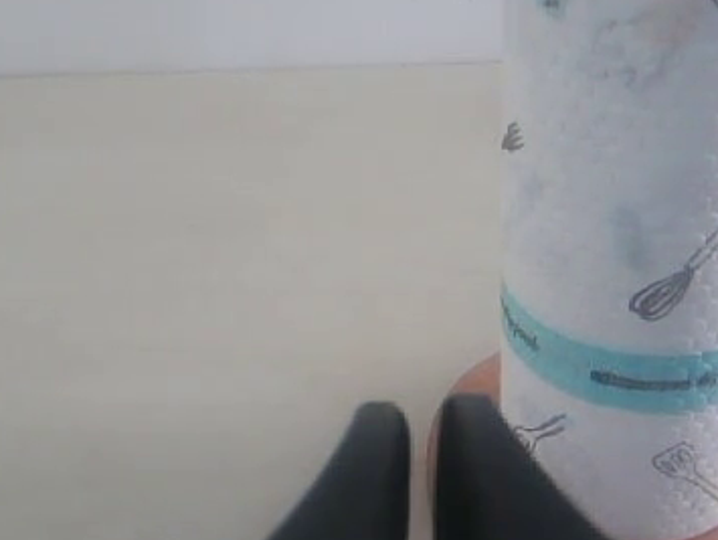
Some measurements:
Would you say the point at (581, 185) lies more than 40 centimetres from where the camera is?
no
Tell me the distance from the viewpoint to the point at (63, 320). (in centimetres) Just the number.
45.7
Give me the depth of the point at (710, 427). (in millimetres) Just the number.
252
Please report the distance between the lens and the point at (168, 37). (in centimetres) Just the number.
67.1
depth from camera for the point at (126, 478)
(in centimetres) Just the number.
37.5
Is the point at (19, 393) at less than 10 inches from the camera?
no
